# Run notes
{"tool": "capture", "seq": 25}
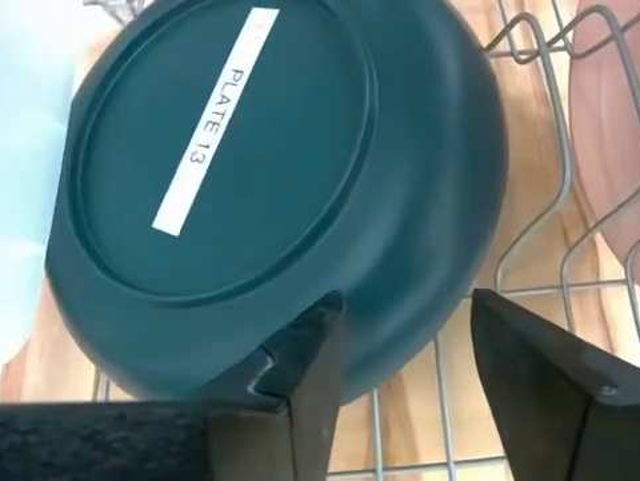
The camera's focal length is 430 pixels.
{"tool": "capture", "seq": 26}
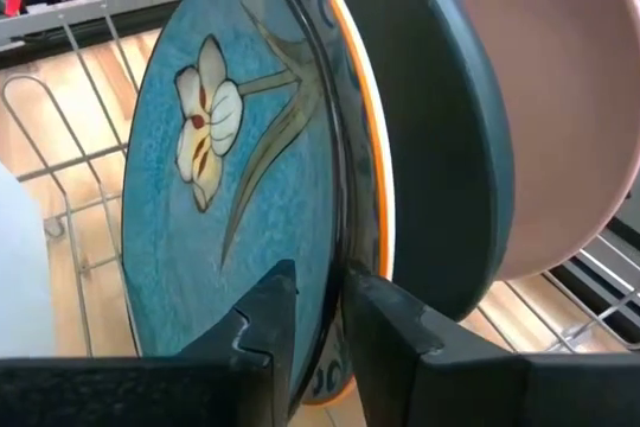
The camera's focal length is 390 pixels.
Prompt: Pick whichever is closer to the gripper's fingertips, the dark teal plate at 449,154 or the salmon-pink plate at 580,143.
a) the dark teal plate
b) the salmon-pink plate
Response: a) the dark teal plate

